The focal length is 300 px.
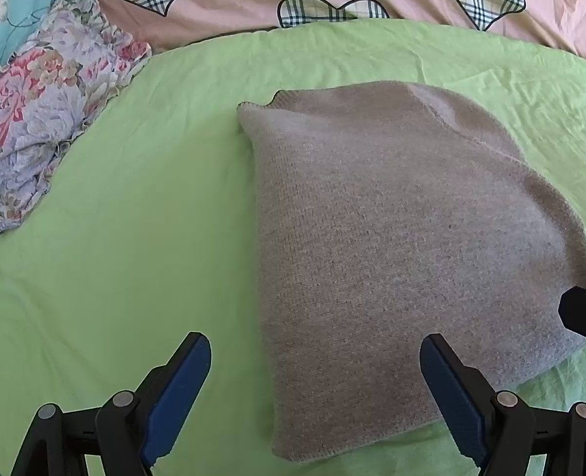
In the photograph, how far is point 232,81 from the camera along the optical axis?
14.74 inches

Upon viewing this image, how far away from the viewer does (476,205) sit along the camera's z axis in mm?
158

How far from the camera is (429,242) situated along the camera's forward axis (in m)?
0.148

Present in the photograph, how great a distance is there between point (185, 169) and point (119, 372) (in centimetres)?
20.3

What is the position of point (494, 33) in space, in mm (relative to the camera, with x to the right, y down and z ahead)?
(393, -424, 405)

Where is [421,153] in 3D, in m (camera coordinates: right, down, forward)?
(0.086, -0.058, 0.188)

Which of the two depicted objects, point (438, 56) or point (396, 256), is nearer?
point (396, 256)

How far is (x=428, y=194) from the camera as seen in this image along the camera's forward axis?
0.163 meters

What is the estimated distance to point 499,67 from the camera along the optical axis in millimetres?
369

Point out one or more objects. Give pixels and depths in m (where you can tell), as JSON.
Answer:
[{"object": "floral ruffled cloth", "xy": [27, 135]}, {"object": "green sheet", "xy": [124, 229], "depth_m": 0.256}, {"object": "folded grey knit garment", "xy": [395, 238], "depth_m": 0.150}]

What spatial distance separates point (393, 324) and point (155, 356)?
15.3 centimetres

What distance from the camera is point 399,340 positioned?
0.131 metres

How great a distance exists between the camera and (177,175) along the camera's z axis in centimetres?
29.0

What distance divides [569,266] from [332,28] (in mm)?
493

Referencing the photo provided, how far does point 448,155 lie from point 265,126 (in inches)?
5.61

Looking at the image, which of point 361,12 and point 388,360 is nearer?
point 388,360

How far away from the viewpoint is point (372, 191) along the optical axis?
0.166 metres

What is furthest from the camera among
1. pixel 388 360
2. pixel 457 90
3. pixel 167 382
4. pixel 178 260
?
pixel 457 90
